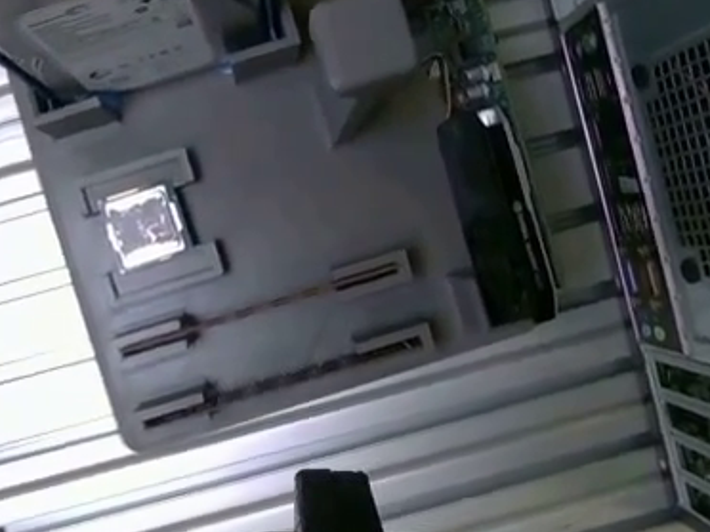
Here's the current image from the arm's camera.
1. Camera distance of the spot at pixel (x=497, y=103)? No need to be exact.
308 mm
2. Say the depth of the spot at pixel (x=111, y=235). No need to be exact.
350 mm
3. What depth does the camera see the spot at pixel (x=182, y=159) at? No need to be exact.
353 mm
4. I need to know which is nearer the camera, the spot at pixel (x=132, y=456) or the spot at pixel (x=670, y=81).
the spot at pixel (x=670, y=81)
